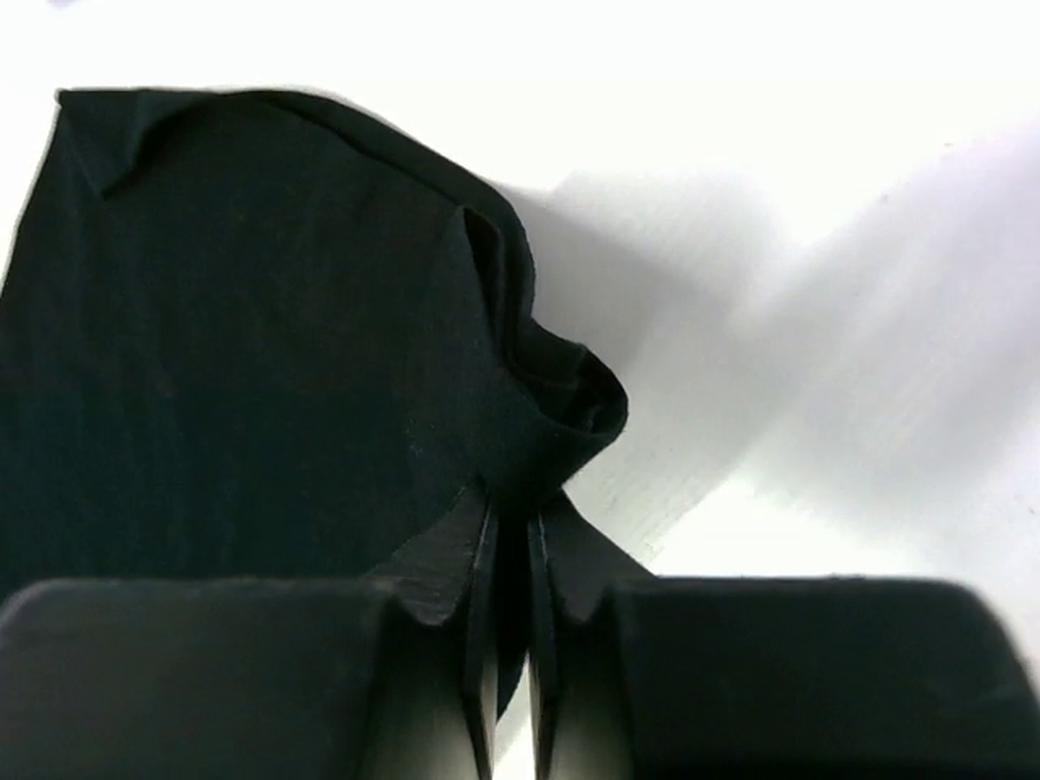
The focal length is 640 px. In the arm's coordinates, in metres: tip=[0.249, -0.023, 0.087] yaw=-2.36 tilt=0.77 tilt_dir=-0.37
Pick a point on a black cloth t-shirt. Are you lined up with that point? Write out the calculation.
Black cloth t-shirt: at (272, 342)
Going straight down, the gripper lands at: (600, 396)
Gap right in the picture ≈ -0.094 m
Gap up in the picture ≈ 0.022 m
Picture right, in the arm's axes = (cos(yaw), sin(yaw)) = (cos(-2.36), sin(-2.36)) = (-0.710, -0.704)
Picture up, in the arm's axes = (-sin(yaw), cos(yaw)) = (0.704, -0.710)
Move = gap right × picture right + gap up × picture up = -0.094 × (-0.710, -0.704) + 0.022 × (0.704, -0.710) = (0.082, 0.051) m
Goal = tip + move = (0.249, -0.023) + (0.082, 0.051) = (0.331, 0.028) m
Distance to move = √(0.082² + 0.051²) = 0.097 m
Lined up (within 0.02 m)? 0.097 ≥ 0.02, so no
